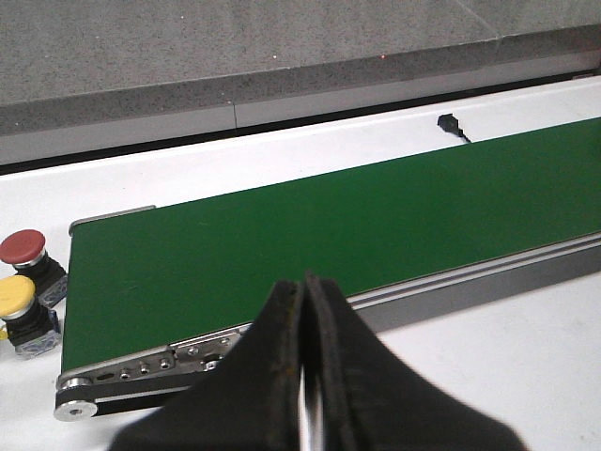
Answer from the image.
Prompt: What depth does the camera see point (x=405, y=79) at?
[A] 32.7 cm [B] 64.6 cm
Response: B

Prompt: If you measured straight from point (x=278, y=163) to point (x=505, y=160) with a ruler, what would you get?
[A] 14.3 cm [B] 27.1 cm
Response: B

Prompt: What is the depth value of point (x=411, y=174)?
[A] 48.4 cm [B] 104.6 cm [C] 226.2 cm
Response: A

Prompt: What's the distance from my viewpoint to point (x=503, y=301)?
[A] 23.7 cm [B] 45.8 cm
Response: B

Prompt: Measure point (x=503, y=301) to point (x=205, y=308), straight line.
[A] 28.9 cm [B] 49.4 cm
Response: A

